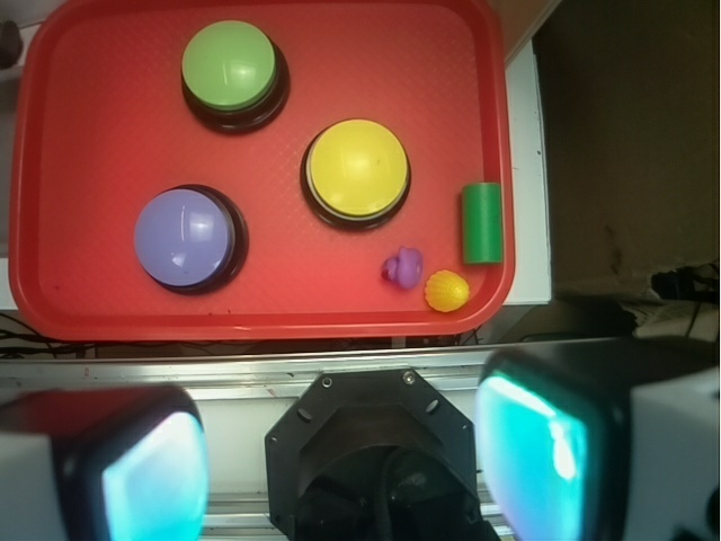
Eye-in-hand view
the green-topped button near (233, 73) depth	0.271 m
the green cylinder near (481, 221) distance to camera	0.281 m
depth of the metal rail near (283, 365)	0.291 m
